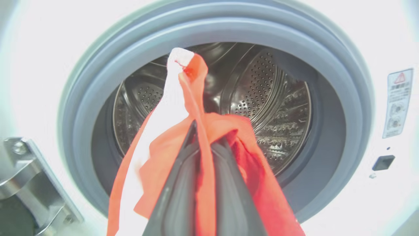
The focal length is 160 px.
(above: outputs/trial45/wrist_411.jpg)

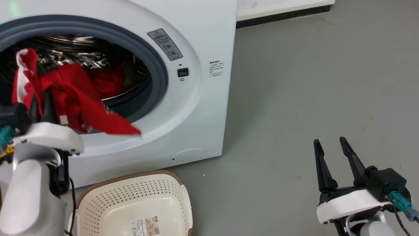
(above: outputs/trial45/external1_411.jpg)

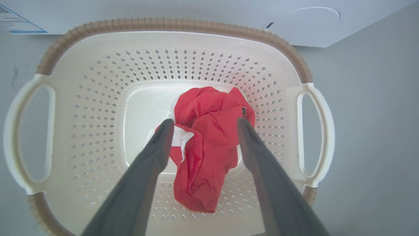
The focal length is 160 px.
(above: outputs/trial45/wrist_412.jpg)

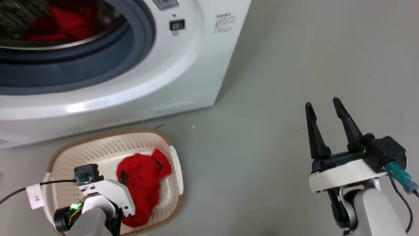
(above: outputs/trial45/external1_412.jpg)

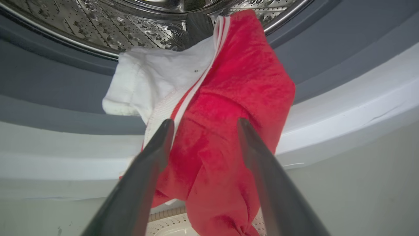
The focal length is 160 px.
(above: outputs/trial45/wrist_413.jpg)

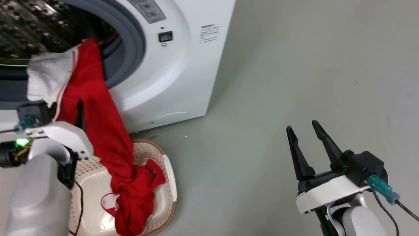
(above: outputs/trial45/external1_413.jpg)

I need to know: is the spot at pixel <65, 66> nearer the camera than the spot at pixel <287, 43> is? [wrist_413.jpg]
yes
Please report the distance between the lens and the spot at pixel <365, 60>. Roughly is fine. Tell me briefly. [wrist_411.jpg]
Depth: 14 cm.
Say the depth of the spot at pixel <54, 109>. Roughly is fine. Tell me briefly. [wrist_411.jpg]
Depth: 16 cm.
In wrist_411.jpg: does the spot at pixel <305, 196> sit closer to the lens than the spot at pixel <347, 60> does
no
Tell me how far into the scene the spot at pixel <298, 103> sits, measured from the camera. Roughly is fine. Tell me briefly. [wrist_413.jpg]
Looks like 16 cm.
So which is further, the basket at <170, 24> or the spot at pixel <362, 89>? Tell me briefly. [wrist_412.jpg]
The spot at pixel <362, 89>.
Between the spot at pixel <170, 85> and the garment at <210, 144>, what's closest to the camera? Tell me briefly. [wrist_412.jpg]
The garment at <210, 144> is closer.
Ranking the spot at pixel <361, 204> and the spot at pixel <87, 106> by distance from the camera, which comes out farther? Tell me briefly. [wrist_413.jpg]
It would be the spot at pixel <361, 204>.
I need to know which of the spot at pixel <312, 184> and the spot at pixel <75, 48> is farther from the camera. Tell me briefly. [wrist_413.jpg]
That would be the spot at pixel <312, 184>.
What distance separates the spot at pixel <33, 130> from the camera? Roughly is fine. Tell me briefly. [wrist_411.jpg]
Estimated at 17 cm.
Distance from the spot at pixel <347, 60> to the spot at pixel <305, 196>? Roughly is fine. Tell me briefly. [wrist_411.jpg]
Approximately 20 cm.
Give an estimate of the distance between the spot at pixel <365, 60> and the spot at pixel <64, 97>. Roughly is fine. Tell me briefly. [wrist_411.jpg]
It's about 29 cm.
